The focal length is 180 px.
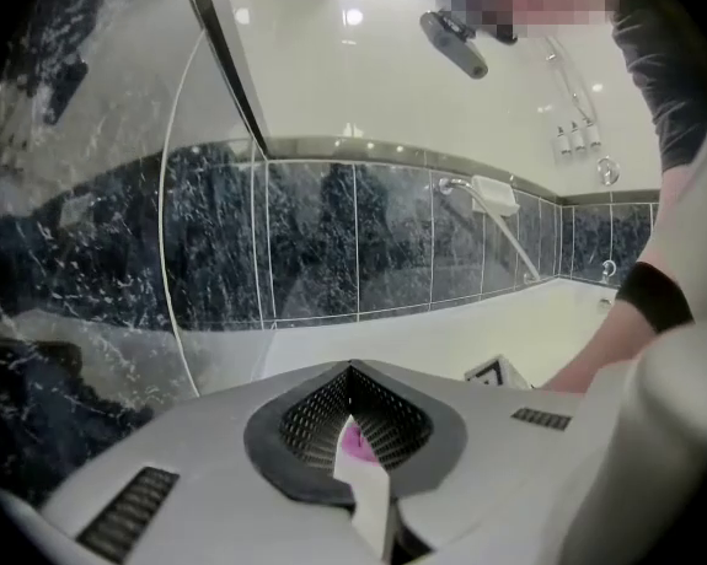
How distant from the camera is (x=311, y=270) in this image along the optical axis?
0.44 metres

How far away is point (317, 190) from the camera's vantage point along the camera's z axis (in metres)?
0.41

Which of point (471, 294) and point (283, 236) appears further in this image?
point (471, 294)

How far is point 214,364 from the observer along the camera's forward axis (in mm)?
141

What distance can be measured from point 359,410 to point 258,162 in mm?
417

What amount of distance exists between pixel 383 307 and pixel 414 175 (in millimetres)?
385

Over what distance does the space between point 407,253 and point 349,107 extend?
1.432 ft

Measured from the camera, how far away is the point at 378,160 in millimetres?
420

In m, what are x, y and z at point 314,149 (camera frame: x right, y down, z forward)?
(-0.095, -0.326, 0.379)

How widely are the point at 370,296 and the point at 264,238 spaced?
11.88 inches

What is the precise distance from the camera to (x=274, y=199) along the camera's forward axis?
387 millimetres

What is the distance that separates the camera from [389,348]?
0.41m

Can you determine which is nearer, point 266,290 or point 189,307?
point 189,307

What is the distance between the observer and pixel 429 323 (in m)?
0.52

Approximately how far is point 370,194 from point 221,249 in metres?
0.38

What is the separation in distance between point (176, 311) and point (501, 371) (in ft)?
0.99

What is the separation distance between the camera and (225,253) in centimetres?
18.1

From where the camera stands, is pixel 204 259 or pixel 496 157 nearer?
pixel 204 259

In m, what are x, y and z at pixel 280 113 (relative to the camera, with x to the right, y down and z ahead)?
(-0.181, -0.425, 0.336)

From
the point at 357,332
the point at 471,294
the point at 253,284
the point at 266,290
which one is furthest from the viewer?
the point at 471,294

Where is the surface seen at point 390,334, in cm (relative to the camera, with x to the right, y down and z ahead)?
(9.5, 13.5, 46.7)

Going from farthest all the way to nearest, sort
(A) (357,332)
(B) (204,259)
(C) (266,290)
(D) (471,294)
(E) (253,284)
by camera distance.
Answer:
1. (D) (471,294)
2. (A) (357,332)
3. (C) (266,290)
4. (E) (253,284)
5. (B) (204,259)

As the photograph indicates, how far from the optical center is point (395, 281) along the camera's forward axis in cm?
50.5
